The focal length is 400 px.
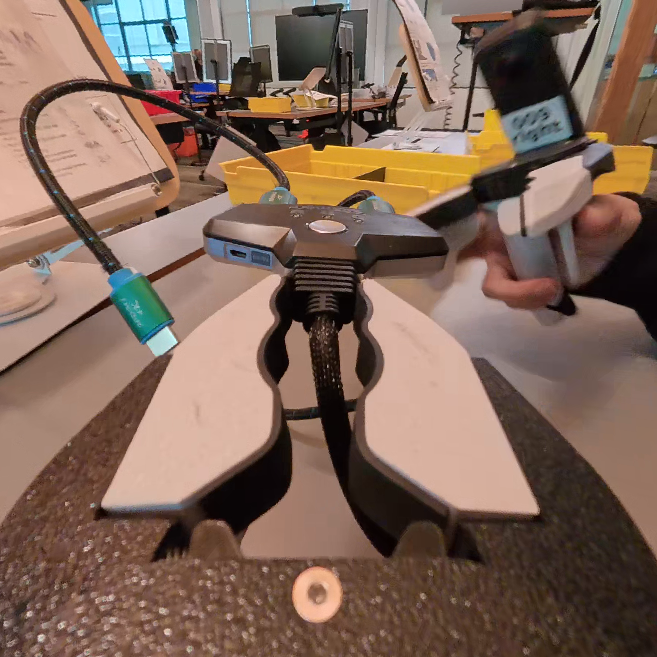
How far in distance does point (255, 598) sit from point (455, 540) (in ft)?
0.107

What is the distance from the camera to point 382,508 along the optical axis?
0.073 metres

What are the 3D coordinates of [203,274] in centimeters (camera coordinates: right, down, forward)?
(-14.7, -6.6, 47.1)

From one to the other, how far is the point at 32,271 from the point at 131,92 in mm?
336

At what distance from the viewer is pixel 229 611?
0.158 feet

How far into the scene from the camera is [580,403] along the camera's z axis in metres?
0.281

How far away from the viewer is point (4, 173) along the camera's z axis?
281 millimetres

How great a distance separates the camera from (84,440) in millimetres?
72

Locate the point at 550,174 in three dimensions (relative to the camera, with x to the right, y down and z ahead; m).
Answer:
(0.117, -0.082, 0.211)

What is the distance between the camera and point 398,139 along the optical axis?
1.315 m

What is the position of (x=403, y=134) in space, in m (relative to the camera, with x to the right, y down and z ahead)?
(0.270, -0.698, 1.424)

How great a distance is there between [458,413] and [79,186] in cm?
36.5

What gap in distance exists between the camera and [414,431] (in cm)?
7.6

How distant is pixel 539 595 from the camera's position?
2.12 inches

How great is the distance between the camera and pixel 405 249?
158 mm
